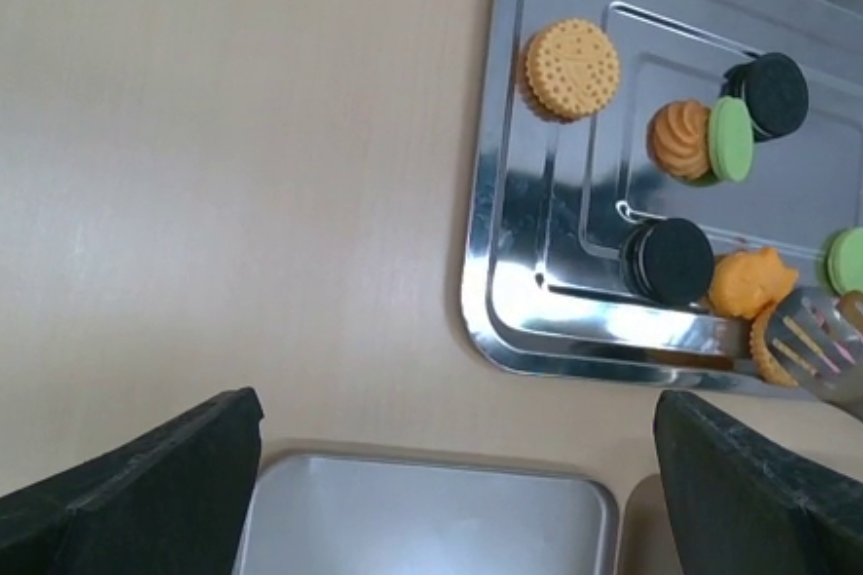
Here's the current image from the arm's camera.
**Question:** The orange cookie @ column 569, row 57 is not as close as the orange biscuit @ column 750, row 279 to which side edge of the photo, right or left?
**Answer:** right

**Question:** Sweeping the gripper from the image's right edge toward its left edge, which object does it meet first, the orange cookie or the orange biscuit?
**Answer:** the orange biscuit

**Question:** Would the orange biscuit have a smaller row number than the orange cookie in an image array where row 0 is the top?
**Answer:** no

